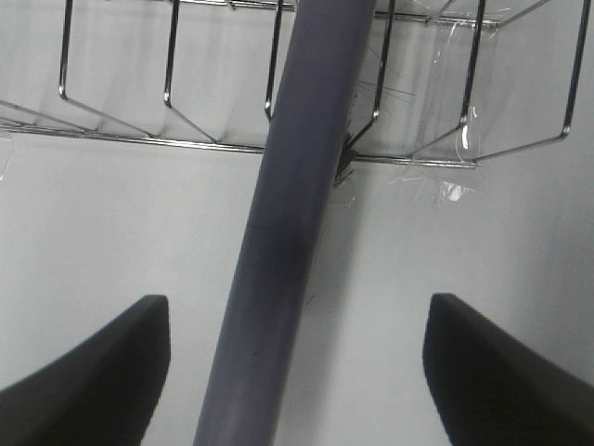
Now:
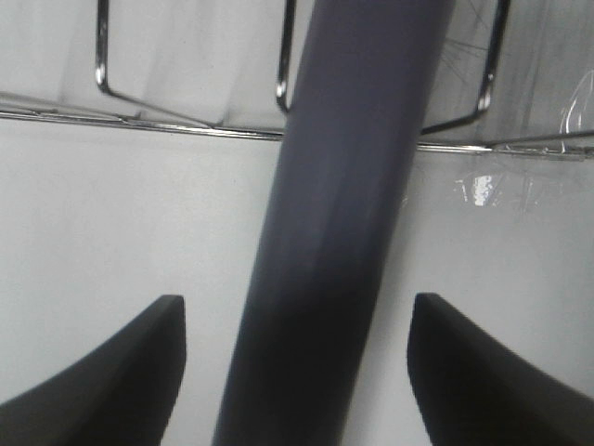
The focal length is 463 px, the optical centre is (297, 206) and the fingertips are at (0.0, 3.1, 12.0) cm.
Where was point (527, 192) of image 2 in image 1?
[439, 192]
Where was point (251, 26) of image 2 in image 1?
[244, 72]
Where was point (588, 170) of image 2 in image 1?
[478, 175]
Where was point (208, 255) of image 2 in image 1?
[208, 240]
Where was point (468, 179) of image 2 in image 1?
[397, 182]
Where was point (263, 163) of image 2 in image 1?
[250, 171]
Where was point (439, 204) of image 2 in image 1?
[378, 200]
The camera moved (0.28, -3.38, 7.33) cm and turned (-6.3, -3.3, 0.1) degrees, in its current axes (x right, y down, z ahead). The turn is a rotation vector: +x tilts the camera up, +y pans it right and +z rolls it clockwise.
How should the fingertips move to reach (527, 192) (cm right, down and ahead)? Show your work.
Match in image 1: (439, 192)
Lens distortion: small
Without the rotation = (439, 192) rotated by (6.3, 3.3, -0.1) degrees = (470, 140)
Disparity in x = 470 - 527 = -57 px
Pixels from centre = 470 - 297 = 173 px
Depth = (focal length * move right - pixels from centre * move ahead) / disparity = (463 * 0.28 - 173 * 7.33) / (-57) = (129.64 - 1268.09) / (-57) = -1138.45 / (-57) = 20.0 cm
Right of the camera = (x - centre x) * depth / focal length = (527 - 297) * 20.0 / 463 = 9.9 cm
Down from the camera = (y - centre y) * depth / focal length = (192 - 206) * 20.0 / 463 = -0.6 cm
From the fingertips = (right, down, depth) - fingertips = (9.9, -0.6, 20.0) - (0.0, 3.1, 12.0) = (9.9, -3.7, 8.0) cm
Between the fingers? no
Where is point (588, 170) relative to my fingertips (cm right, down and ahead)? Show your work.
Match in image 1: (478, 175)
Lens distortion: small
Without the rotation = (478, 175) rotated by (6.3, 3.3, -0.1) degrees = (512, 121)
Disparity in x = 512 - 588 = -76 px
Pixels from centre = 512 - 297 = 215 px
Depth = (focal length * move right - pixels from centre * move ahead) / disparity = (463 * 0.28 - 215 * 7.33) / (-76) = (129.64 - 1575.95) / (-76) = -1446.31 / (-76) = 19.0 cm
Right of the camera = (x - centre x) * depth / focal length = (588 - 297) * 19.0 / 463 = 11.9 cm
Down from the camera = (y - centre y) * depth / focal length = (170 - 206) * 19.0 / 463 = -1.5 cm
From the fingertips = (right, down, depth) - fingertips = (11.9, -1.5, 19.0) - (0.0, 3.1, 12.0) = (11.9, -4.6, 7.0) cm
Between the fingers? no
